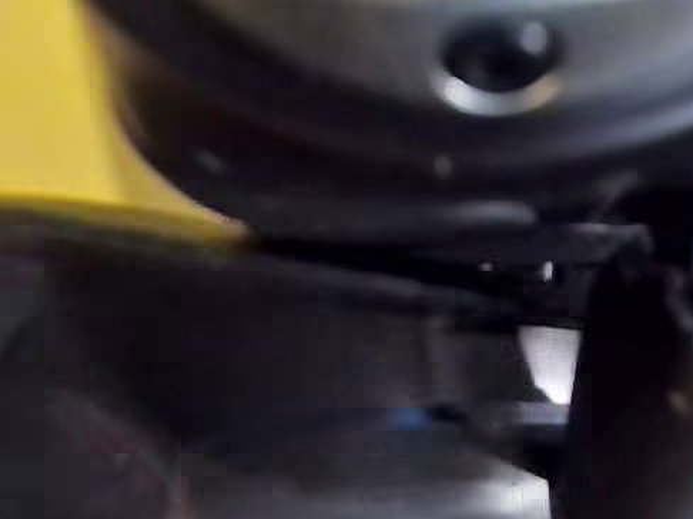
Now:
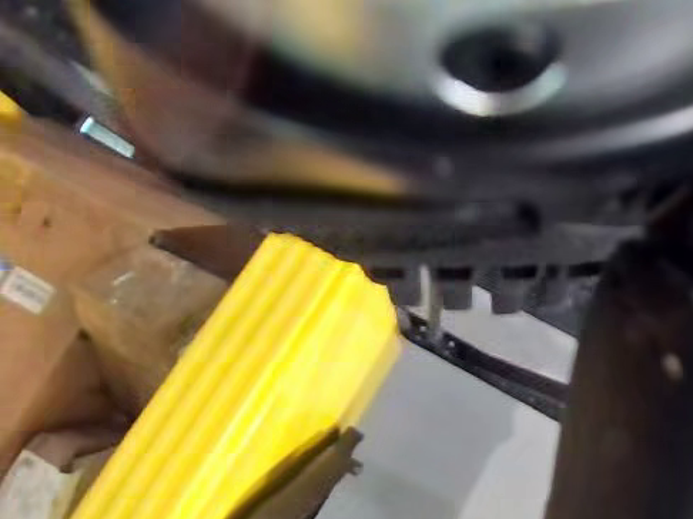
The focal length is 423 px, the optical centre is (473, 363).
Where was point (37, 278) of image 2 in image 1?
out of view
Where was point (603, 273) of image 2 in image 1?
on the gripper
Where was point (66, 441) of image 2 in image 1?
out of view
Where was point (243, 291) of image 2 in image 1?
out of view
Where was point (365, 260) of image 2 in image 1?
on the gripper
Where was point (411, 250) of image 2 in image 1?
on the gripper
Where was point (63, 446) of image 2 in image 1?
out of view
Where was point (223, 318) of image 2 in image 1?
out of view
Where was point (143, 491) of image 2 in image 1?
out of view
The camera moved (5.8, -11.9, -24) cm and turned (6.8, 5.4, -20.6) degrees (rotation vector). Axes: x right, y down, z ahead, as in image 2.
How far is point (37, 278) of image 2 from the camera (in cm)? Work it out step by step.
Match in image 1: out of view, so can't triangulate
Depth ≈ 35.3 cm
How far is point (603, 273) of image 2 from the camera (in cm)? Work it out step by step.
Match in image 1: it moves with the camera, so can't triangulate
Depth ≈ 5.7 cm
